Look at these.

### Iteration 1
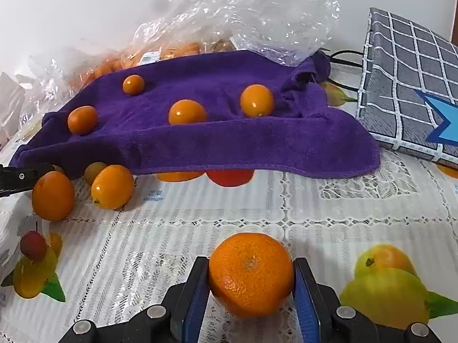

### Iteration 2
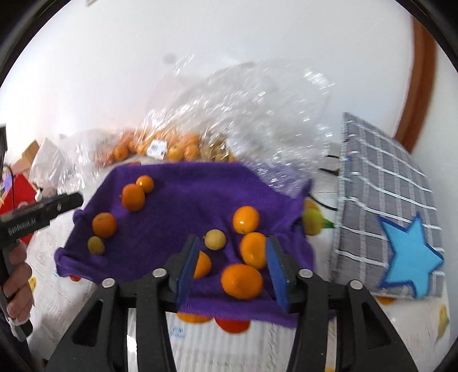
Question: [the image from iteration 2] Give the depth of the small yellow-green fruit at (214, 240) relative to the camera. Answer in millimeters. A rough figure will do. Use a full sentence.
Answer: The camera sees the small yellow-green fruit at (214, 240) at a depth of 196 millimeters.

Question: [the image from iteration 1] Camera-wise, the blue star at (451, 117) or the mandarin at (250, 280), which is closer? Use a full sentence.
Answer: Between the blue star at (451, 117) and the mandarin at (250, 280), the one that comes first in depth is the mandarin.

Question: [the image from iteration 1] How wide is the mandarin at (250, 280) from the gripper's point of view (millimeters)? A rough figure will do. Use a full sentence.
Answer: A gripper closing on the mandarin at (250, 280) needs an opening of about 36 millimeters.

